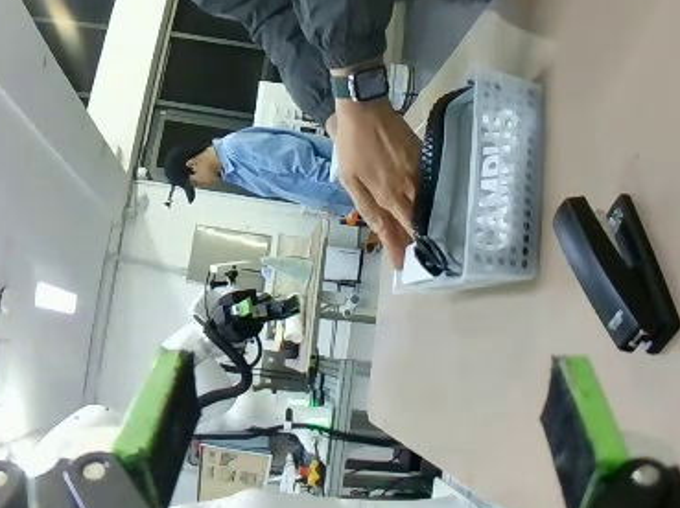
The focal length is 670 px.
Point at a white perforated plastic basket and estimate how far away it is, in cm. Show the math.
Location: (504, 229)
Edges: (462, 288), (534, 83)
Apparent size = sqrt((534 - 462)**2 + (288 - 83)**2) = 217 px
Physical size ~ 20.8 cm
Distance from the camera = focal length * physical size / apparent size = 670 * 20.8 / 217 = 64.2 cm
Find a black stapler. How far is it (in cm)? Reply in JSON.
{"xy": [621, 280], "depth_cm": 38.4}
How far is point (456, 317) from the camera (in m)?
0.81
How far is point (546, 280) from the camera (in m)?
0.56
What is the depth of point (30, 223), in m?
3.76
